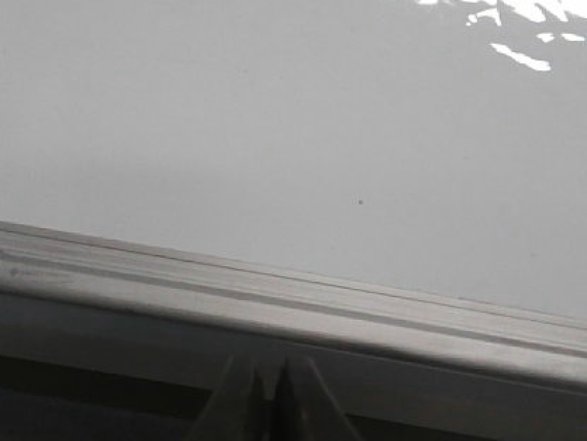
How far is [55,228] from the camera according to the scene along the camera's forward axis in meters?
0.198

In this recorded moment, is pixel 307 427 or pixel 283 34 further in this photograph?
pixel 283 34

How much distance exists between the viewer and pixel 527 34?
0.208 meters

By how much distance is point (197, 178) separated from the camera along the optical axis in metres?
0.201

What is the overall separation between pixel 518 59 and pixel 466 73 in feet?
0.052

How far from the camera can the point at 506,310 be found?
201mm

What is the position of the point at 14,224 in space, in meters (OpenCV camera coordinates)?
(-0.080, 0.001, 0.197)

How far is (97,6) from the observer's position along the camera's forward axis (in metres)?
0.203

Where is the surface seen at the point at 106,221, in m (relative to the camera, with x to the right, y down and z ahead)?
(-0.054, 0.000, 0.199)

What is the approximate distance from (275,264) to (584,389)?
0.299 ft

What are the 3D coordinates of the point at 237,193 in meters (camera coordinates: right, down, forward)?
(-0.016, -0.008, 0.201)

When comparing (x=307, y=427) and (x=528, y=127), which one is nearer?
(x=307, y=427)

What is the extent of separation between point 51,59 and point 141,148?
0.037m

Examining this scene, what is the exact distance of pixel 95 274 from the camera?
7.64 inches

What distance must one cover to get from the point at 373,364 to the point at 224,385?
97 millimetres

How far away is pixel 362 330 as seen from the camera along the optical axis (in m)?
0.192

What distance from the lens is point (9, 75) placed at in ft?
0.657

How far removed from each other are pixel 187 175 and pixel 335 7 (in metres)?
0.066

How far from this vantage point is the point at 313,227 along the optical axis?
0.201 meters

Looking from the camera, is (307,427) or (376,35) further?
(376,35)

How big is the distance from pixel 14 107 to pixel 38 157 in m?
0.016
